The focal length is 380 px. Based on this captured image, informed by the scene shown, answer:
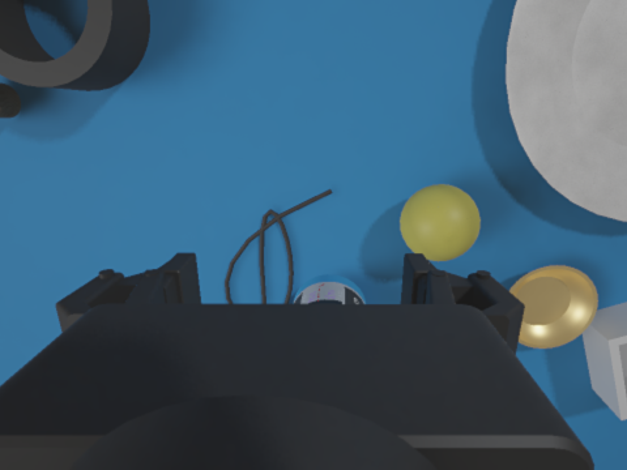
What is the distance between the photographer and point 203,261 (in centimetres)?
33.3

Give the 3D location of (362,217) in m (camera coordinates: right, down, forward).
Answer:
(0.041, -0.014, 0.310)

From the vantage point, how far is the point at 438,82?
275mm

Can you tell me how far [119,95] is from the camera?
0.29 m

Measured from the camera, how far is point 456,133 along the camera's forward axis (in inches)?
11.22

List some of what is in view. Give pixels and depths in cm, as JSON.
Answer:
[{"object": "ball", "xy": [440, 222], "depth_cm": 25.1}, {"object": "bowl", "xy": [554, 306], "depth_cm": 31.8}]

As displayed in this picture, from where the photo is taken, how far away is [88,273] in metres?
0.34

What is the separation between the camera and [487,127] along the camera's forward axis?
28.2 cm

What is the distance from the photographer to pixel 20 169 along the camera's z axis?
1.046 feet

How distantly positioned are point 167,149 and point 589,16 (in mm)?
318

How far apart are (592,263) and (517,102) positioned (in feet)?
0.51

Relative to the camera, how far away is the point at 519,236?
0.31 meters

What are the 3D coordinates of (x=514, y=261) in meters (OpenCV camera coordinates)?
(0.169, 0.023, 0.312)

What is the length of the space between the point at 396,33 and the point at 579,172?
168 millimetres
